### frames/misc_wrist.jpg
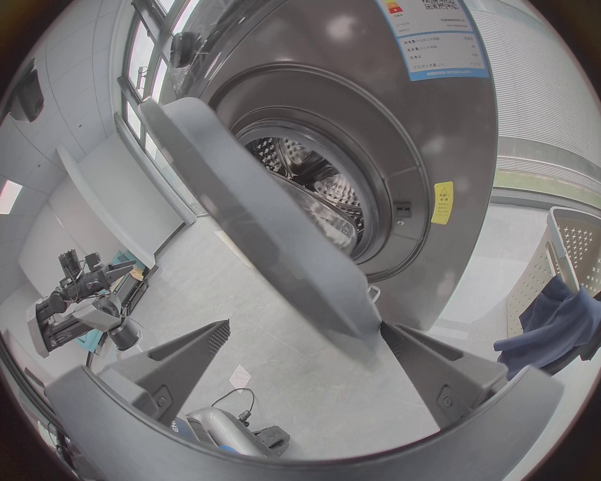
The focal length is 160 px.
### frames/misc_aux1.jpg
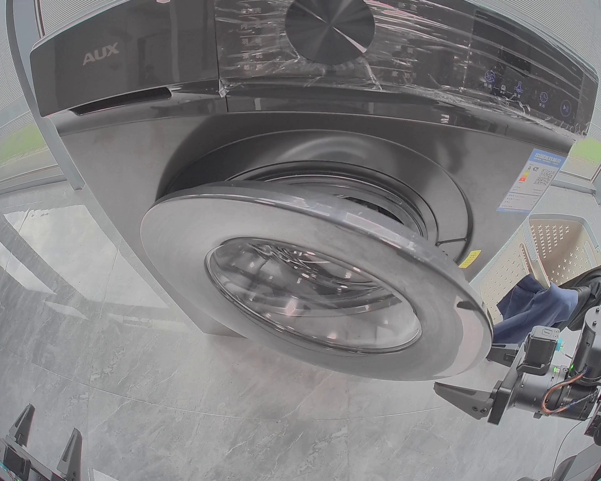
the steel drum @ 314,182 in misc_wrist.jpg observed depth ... 60.3 cm
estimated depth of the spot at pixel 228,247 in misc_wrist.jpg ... 141.1 cm
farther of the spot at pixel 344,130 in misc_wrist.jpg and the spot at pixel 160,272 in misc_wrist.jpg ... the spot at pixel 160,272 in misc_wrist.jpg
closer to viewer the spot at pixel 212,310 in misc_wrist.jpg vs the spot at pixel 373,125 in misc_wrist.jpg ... the spot at pixel 373,125 in misc_wrist.jpg
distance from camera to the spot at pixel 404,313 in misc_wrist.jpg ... 36.4 cm
